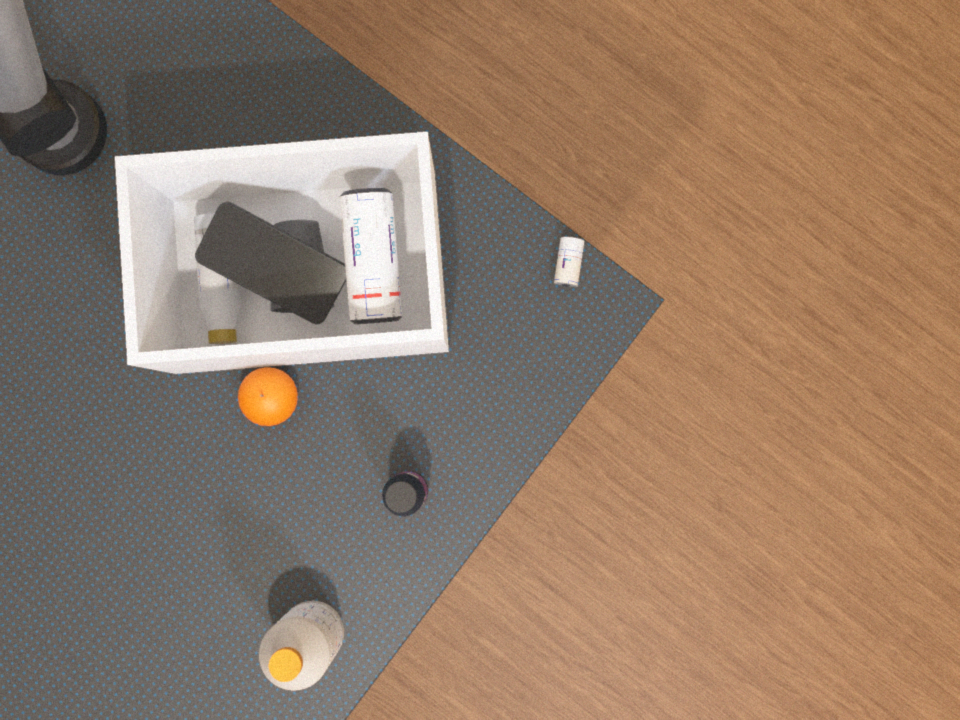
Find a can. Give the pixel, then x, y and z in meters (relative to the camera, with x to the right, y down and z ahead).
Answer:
(370, 255), at (-0.109, -0.104, 1.128)

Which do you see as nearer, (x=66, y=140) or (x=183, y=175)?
(x=183, y=175)

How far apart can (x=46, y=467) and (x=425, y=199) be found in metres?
0.523

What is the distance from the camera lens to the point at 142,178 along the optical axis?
3.737 ft

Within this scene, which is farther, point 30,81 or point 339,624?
point 339,624

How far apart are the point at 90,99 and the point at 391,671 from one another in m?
1.263

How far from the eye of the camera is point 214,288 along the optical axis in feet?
3.953

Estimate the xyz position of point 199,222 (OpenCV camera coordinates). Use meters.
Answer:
(-0.299, -0.147, 1.213)

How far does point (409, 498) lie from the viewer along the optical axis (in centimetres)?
111.4

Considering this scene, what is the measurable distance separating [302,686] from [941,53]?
69.77 inches

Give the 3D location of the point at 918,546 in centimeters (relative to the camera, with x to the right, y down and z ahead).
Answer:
(82.2, 35.0, 213.3)

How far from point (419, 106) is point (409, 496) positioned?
4.066 ft

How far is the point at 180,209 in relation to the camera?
4.116ft

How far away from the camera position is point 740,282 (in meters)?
2.164

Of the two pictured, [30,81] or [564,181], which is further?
[564,181]

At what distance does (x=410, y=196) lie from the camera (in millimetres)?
1255

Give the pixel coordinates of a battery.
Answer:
[569,261]

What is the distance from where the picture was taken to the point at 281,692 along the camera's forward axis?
1.224m

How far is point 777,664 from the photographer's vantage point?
211.9 centimetres
